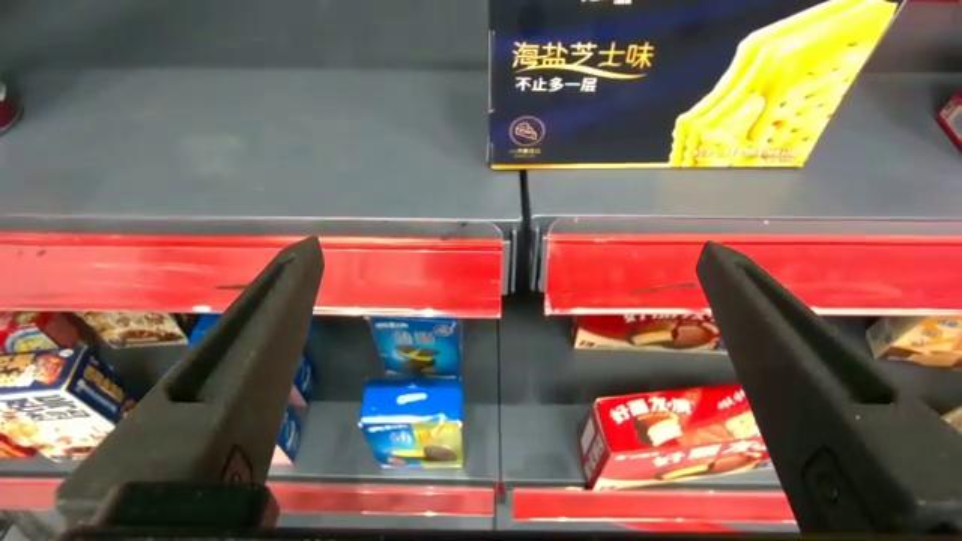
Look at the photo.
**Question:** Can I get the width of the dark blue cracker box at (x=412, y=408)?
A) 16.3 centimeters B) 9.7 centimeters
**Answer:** B

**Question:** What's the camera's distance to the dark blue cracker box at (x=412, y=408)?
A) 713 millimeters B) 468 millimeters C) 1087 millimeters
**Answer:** B

